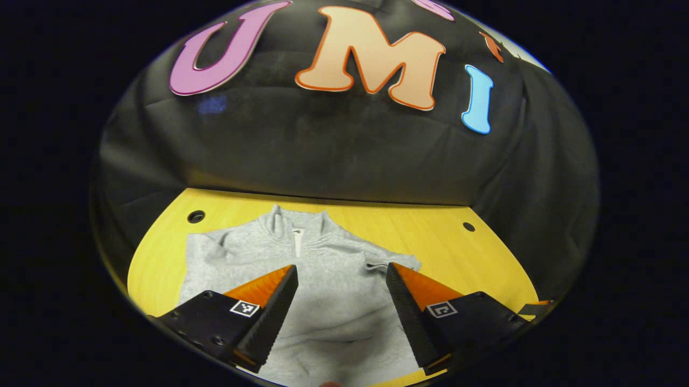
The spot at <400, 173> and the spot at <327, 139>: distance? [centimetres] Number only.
21.3
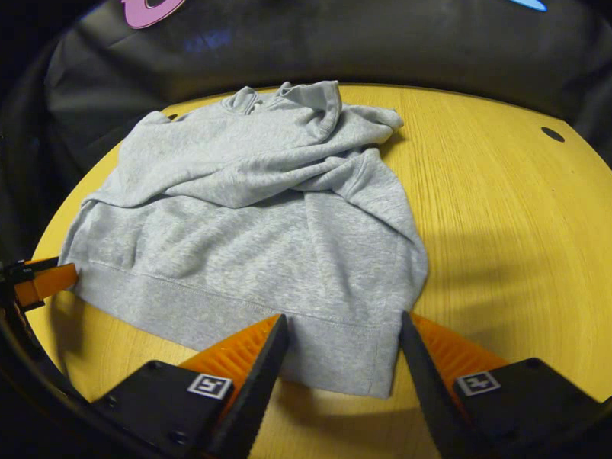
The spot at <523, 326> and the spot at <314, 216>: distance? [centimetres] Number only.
18.3
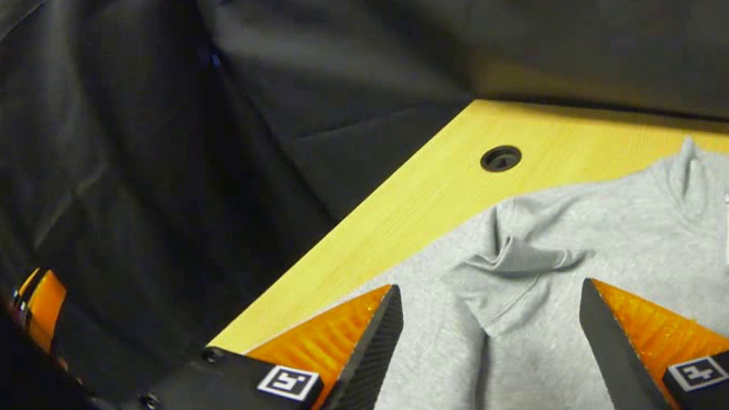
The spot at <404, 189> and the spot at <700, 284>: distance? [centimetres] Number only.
38.5
